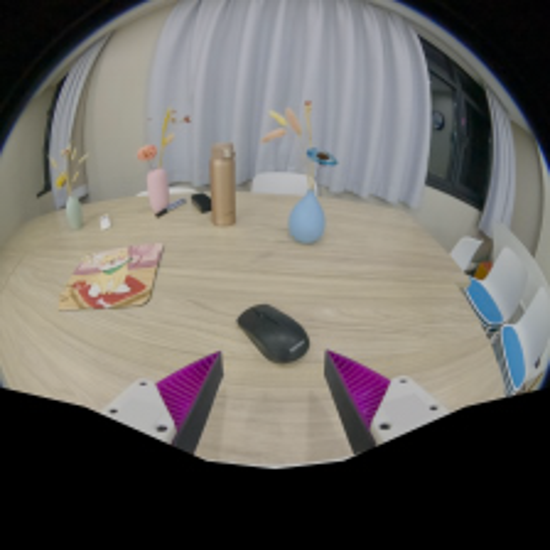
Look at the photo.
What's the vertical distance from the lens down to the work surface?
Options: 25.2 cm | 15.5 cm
25.2 cm
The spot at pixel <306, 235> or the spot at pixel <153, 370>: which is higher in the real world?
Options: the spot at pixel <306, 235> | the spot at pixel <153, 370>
the spot at pixel <306, 235>
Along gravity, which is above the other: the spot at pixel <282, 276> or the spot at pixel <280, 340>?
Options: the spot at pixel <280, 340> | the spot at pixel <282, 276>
the spot at pixel <280, 340>
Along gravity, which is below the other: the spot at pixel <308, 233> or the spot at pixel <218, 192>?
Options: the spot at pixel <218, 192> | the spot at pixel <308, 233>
the spot at pixel <308, 233>
